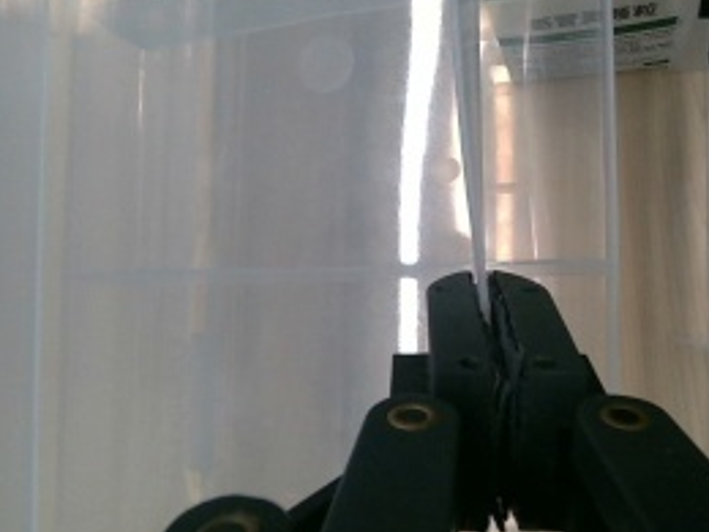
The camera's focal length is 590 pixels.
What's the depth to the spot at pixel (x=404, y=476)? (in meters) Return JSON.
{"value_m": 0.063}
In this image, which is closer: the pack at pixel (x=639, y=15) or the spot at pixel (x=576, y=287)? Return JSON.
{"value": "pack at pixel (x=639, y=15)"}
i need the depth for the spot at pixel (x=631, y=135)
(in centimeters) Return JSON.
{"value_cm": 26.0}
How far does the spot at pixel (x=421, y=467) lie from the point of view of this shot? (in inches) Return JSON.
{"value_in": 2.5}
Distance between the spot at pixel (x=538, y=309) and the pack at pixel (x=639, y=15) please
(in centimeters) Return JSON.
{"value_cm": 17.0}
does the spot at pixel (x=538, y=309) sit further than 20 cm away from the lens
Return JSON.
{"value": false}
